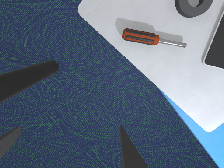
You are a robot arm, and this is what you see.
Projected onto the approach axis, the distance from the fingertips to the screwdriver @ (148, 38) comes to 0.216 m.
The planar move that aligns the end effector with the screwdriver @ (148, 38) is 0.107 m right and 0.075 m up.
